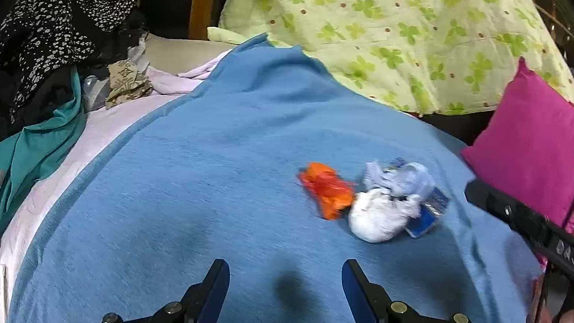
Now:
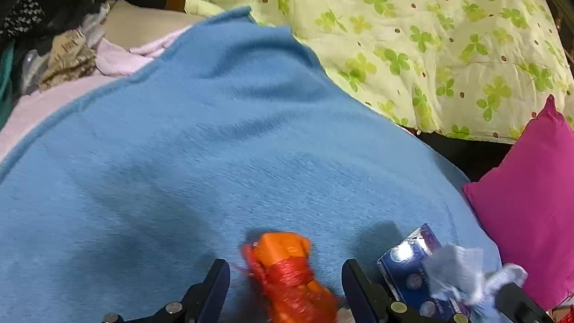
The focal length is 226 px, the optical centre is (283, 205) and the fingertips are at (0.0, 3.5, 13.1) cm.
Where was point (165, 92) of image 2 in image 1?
[221, 102]
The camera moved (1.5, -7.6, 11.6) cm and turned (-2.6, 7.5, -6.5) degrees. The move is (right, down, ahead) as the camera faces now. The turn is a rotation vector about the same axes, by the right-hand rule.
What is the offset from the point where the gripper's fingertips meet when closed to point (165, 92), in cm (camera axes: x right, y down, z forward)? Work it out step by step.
In image 1: (221, 102)
Lens distortion: too large to triangulate
Estimated depth ≈ 23.1 cm
Right of the camera ≈ -14.9 cm
Down from the camera ≈ -14.3 cm
From the fingertips = (right, down, depth) - fingertips = (-14.9, -14.3, 23.1) - (0.0, 3.5, 13.1) = (-14.9, -17.8, 10.0) cm
Between the fingers? no
